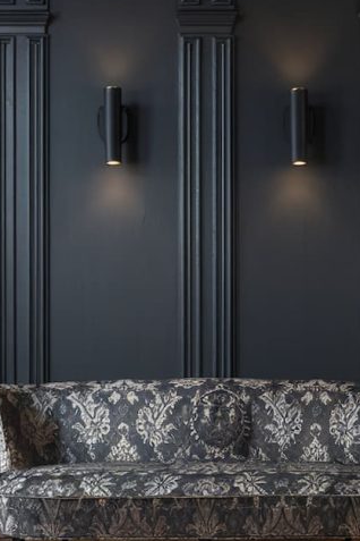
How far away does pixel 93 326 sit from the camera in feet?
16.2

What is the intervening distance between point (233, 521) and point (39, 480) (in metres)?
0.78

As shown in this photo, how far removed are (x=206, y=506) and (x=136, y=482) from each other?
0.94ft

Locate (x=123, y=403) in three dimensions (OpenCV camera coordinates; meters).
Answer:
(-0.25, 0.60, 4.25)

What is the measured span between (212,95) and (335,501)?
2319 millimetres

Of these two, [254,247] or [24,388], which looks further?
[254,247]

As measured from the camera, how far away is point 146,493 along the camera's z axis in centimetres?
359

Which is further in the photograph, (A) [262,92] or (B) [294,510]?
(A) [262,92]

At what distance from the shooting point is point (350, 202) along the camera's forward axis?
4.92m

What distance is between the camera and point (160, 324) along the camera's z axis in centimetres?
492

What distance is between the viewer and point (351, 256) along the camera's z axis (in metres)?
4.91

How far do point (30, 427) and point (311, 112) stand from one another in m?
2.19

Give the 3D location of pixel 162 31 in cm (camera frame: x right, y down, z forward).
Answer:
(-9, -125, 501)

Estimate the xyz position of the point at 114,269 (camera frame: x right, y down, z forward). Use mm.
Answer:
(-341, -4, 4939)

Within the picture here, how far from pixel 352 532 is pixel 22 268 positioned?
2280mm

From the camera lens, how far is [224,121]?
4.94 meters

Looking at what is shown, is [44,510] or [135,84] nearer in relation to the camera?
[44,510]

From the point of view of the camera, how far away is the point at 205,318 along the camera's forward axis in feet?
16.1

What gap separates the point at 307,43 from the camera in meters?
4.99

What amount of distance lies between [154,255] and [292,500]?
1775 mm

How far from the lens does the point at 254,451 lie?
13.7 feet
